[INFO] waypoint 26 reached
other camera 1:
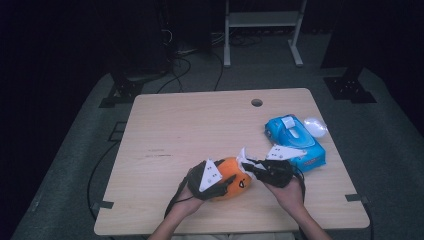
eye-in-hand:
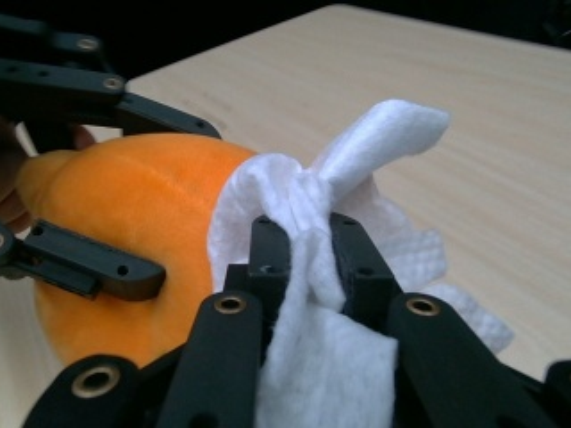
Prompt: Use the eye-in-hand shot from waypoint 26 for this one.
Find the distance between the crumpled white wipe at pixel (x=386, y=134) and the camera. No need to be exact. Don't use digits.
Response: Eleven centimetres

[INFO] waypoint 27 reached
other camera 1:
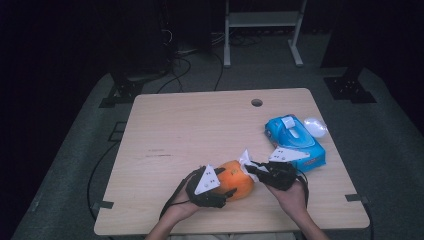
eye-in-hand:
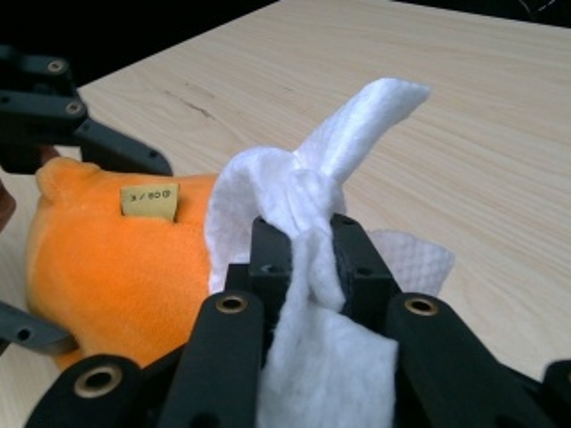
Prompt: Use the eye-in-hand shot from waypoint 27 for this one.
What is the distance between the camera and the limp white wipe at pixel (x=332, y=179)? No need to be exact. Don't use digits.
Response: Ten centimetres

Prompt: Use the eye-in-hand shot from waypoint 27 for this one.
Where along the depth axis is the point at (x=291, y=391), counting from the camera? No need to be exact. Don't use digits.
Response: Six centimetres

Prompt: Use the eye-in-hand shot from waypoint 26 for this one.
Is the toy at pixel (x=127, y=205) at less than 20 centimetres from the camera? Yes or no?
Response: Yes

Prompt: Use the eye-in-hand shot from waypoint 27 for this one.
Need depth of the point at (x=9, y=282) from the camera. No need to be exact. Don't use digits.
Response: Twenty-five centimetres

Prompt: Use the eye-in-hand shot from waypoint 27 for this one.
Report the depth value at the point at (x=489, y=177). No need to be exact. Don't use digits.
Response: Twenty-seven centimetres

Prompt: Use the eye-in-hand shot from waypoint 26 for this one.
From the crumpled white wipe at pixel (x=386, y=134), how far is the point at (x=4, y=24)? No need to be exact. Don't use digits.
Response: Fourteen centimetres

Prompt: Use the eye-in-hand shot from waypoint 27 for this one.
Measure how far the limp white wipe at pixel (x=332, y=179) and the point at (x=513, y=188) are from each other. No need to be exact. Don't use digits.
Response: Twenty-one centimetres

